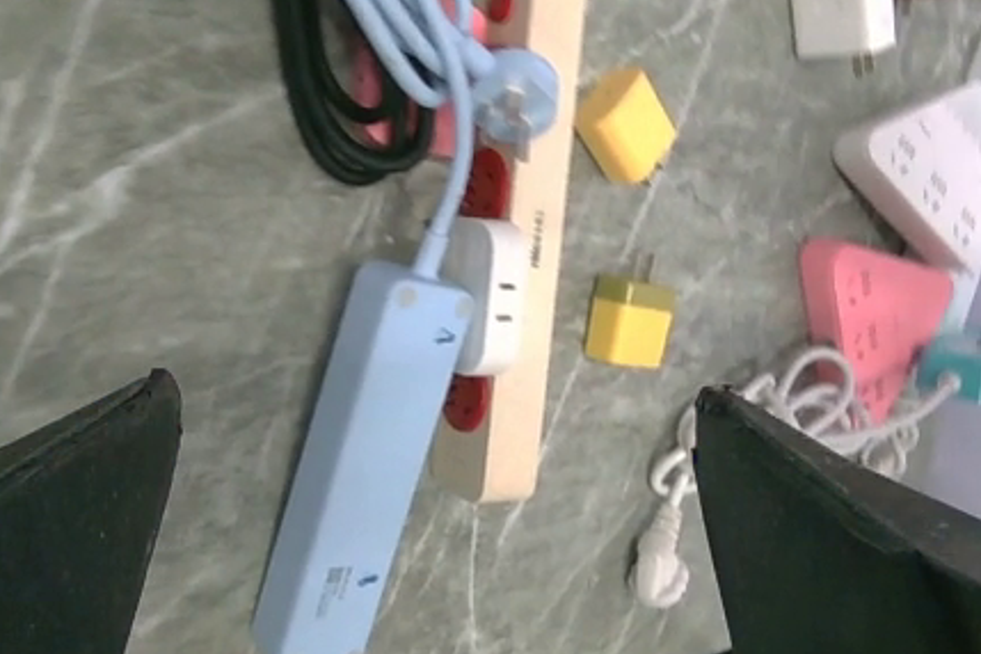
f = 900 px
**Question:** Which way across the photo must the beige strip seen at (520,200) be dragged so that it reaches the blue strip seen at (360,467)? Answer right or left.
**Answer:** left

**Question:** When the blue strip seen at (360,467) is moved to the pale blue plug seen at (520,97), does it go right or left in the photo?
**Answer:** right

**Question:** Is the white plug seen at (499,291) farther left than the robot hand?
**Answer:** no

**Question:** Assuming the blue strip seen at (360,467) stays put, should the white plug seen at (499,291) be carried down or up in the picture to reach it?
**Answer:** down

